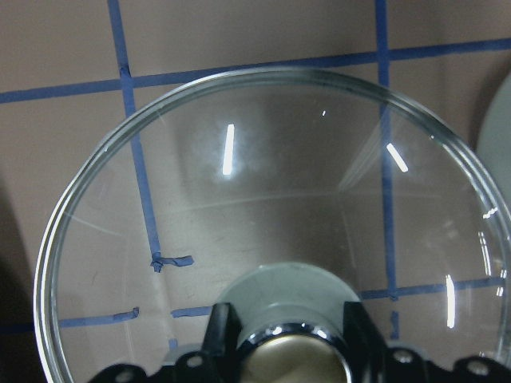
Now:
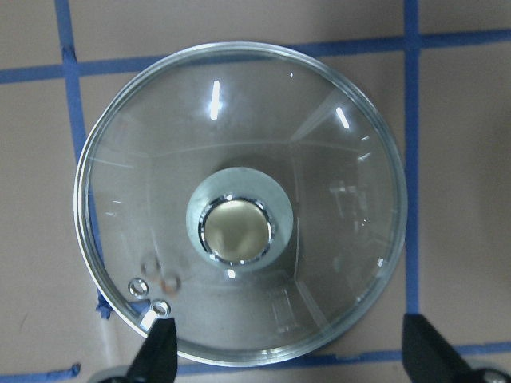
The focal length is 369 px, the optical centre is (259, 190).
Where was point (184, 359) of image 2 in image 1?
hidden
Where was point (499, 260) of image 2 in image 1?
out of view
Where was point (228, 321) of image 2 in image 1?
hidden
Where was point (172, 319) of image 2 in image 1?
on the gripper
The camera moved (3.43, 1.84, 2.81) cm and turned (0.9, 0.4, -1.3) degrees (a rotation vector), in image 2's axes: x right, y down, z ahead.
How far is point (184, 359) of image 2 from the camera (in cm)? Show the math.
In image 1: hidden, so can't triangulate
Depth ≈ 30.4 cm
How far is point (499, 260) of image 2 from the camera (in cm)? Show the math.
In image 1: out of view, so can't triangulate
Depth ≈ 28.8 cm
